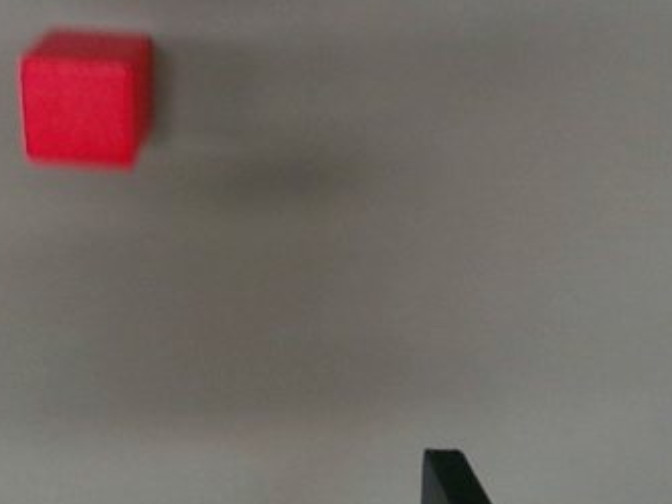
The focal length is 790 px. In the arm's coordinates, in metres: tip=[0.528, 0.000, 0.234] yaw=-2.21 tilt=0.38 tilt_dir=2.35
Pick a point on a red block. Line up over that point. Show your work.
Red block: at (86, 79)
Spot straight below the gripper: (247, 77)
Offset right in the image ≈ -0.065 m
Offset up in the image ≈ 0.017 m
Image right, in the arm's axes = (cos(yaw), sin(yaw)) = (cos(-2.21), sin(-2.21)) = (-0.597, -0.803)
Image up, in the arm's axes = (-sin(yaw), cos(yaw)) = (0.803, -0.597)
Move = offset right * image right + offset up * image up = -0.065 * (-0.597, -0.803) + 0.017 * (0.803, -0.597) = (0.052, 0.042) m
New position = tip + move = (0.528, 0.000) + (0.052, 0.042) = (0.580, 0.042) m
Distance to move = sqrt(0.052^2 + 0.042^2) = 0.067 m
Lined up already (within 0.02 m)? 0.067 >= 0.02, so no
